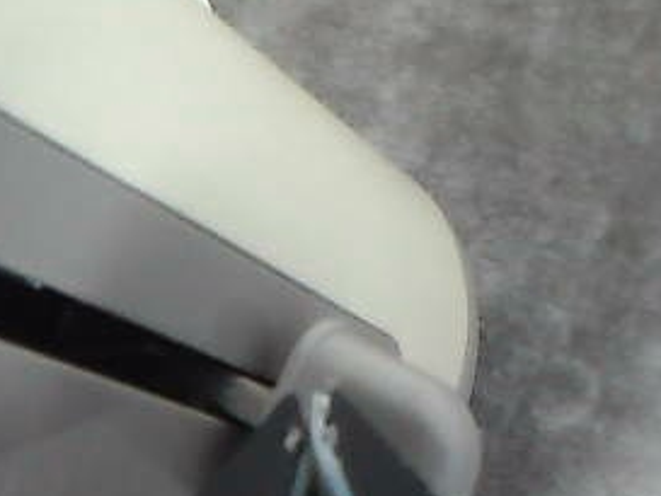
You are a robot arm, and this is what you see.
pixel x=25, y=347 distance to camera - 111 millimeters
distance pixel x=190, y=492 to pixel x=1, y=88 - 57 millimeters
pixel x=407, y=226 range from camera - 175 millimeters
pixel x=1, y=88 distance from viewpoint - 103 millimeters
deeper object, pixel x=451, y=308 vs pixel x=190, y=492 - Pixel x=451, y=308
